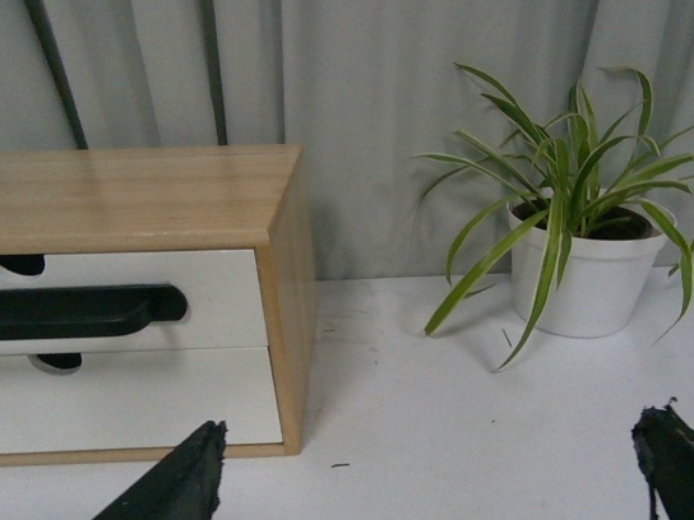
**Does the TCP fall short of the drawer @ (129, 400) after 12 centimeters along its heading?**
Yes

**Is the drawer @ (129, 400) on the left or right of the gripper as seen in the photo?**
Left

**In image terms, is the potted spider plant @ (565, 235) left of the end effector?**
No

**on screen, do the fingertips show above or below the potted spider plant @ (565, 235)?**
Below

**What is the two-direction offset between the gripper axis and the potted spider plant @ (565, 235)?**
183 millimeters to the right, 113 millimeters down

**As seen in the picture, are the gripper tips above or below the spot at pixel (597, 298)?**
Below

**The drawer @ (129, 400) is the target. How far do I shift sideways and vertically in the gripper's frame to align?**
197 millimeters to the left, 189 millimeters down

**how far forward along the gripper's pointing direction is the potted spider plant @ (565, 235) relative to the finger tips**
392 millimeters

